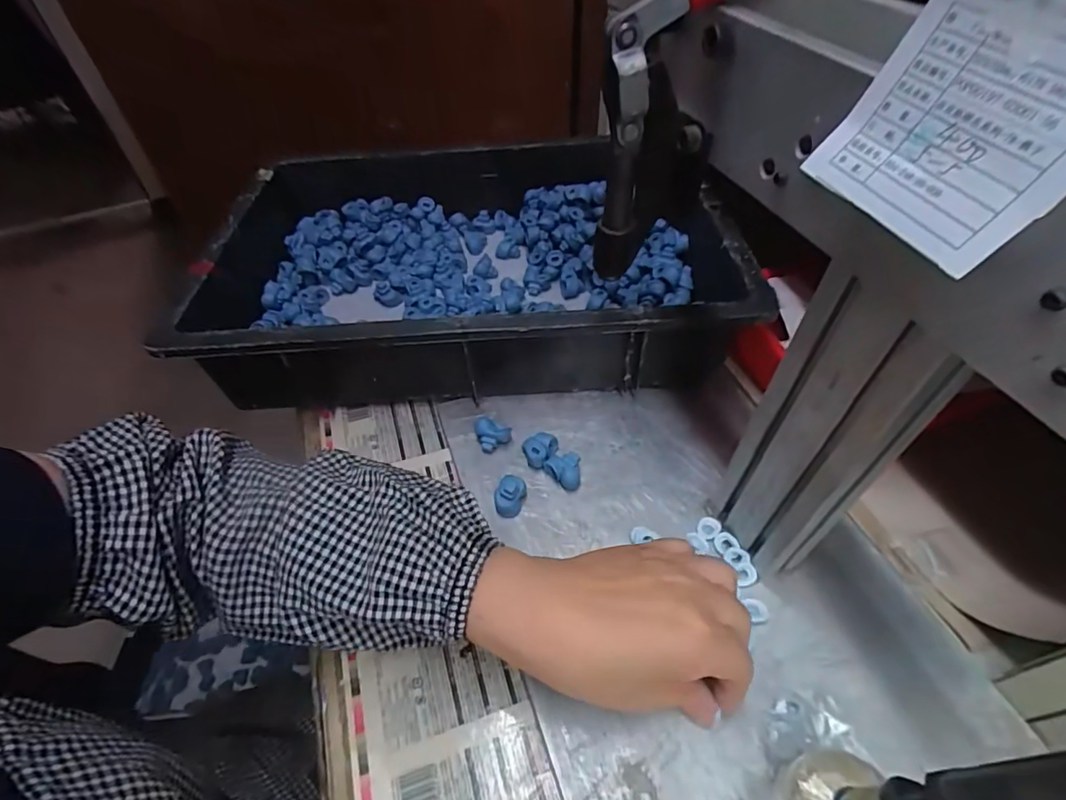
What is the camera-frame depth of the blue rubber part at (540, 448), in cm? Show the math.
Edges: (539, 432), (539, 469)
Actual span across the view: about 2.8 cm
Span in pixels = 469 - 432 = 37 px
Focal length: about 510 px
Depth = focal length * actual span / span in pixels = 510 * 2.8 / 37 = 38.6 cm
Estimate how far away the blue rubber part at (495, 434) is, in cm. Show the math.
Edges: (474, 431), (511, 431)
Actual span across the view: about 2.9 cm
Span in pixels = 511 - 474 = 37 px
Depth = focal length * actual span / span in pixels = 510 * 2.9 / 37 = 40.0 cm
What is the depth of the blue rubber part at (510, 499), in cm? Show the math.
Edges: (510, 474), (510, 518)
Actual span across the view: about 3.1 cm
Span in pixels = 518 - 474 = 44 px
Depth = focal length * actual span / span in pixels = 510 * 3.1 / 44 = 35.9 cm
